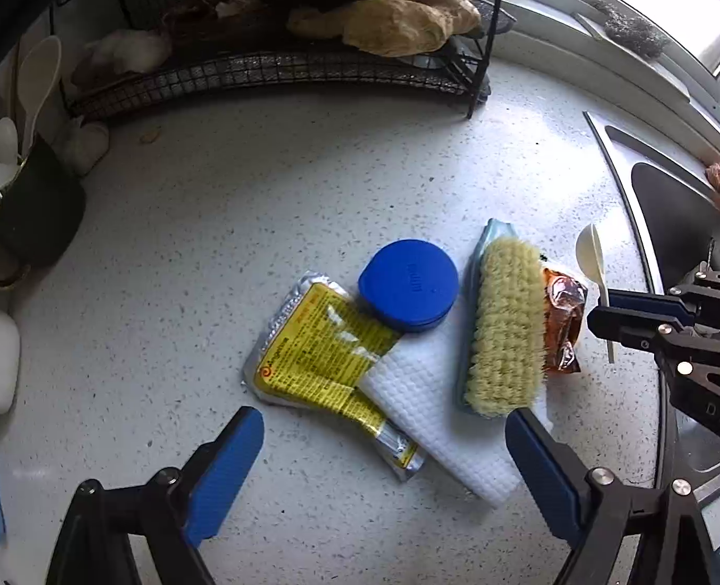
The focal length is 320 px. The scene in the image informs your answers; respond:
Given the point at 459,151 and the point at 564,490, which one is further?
the point at 459,151

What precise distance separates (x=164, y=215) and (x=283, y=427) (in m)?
0.166

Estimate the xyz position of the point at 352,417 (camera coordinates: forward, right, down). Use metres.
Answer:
(0.137, -0.004, 0.057)

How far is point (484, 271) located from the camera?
143 mm

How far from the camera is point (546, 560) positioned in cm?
11.0

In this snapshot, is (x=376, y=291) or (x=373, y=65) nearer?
(x=376, y=291)

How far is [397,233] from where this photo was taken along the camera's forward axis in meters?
0.182

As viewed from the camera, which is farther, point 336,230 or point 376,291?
point 336,230

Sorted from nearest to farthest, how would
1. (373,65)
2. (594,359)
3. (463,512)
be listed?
(463,512) → (594,359) → (373,65)

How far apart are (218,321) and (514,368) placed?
155 millimetres

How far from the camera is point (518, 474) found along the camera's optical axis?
12.4 centimetres

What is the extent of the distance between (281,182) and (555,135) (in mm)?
235

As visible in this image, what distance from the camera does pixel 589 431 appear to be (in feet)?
0.452

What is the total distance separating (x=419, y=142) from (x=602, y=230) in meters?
0.152

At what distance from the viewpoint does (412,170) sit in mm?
197

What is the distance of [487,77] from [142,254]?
0.303 meters

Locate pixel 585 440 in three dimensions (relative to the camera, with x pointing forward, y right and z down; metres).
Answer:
(0.136, 0.130, 0.084)

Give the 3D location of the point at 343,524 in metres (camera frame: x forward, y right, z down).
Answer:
(0.131, -0.010, 0.116)

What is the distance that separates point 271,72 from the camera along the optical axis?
7.70 inches

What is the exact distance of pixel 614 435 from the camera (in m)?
0.135

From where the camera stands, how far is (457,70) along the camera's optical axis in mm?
188

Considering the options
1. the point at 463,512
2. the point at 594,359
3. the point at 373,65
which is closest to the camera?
the point at 463,512

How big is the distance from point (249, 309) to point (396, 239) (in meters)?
0.091
